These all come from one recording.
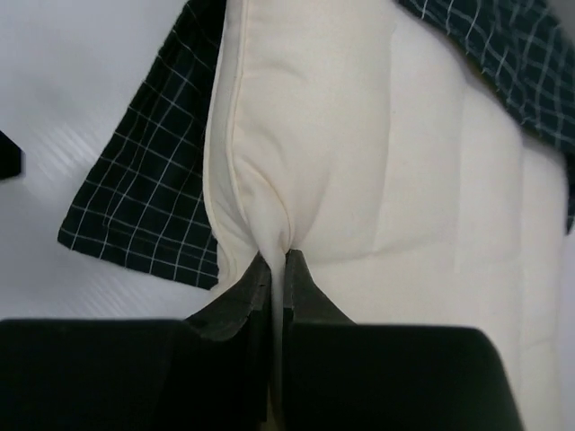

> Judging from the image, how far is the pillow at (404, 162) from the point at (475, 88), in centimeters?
roughly 10.9 centimeters
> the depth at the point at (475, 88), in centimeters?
roughly 29.1 centimeters
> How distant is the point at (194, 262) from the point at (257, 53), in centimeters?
roughly 15.4 centimeters
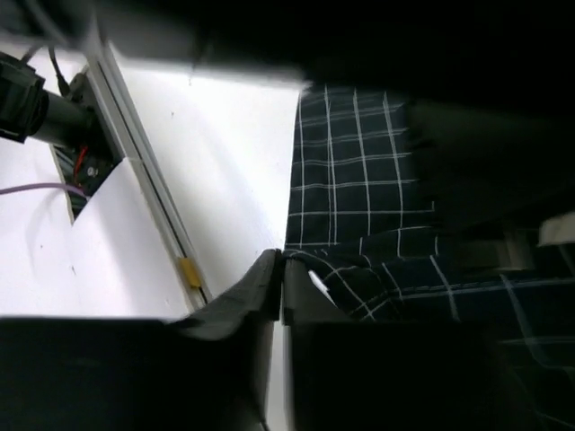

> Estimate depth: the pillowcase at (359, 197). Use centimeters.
roughly 26.9 centimeters
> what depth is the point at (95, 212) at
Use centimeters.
roughly 43.7 centimeters
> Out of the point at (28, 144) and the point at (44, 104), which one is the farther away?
the point at (28, 144)
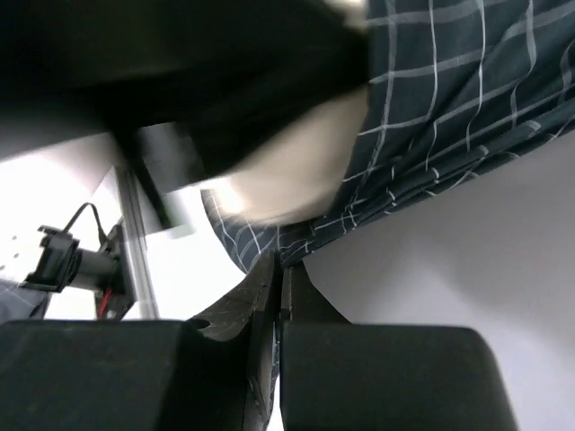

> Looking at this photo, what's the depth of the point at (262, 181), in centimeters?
roughly 12.9 centimeters
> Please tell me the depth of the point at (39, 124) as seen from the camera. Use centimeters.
roughly 6.8 centimeters
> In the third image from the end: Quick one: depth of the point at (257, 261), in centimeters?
roughly 12.7 centimeters
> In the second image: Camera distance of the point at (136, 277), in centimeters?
roughly 37.5 centimeters
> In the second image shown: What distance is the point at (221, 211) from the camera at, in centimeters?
roughly 33.4 centimeters
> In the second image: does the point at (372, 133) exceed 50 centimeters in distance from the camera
nope
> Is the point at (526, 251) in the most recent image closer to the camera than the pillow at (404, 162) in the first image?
yep
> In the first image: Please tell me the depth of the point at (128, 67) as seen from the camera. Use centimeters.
roughly 29.2 centimeters
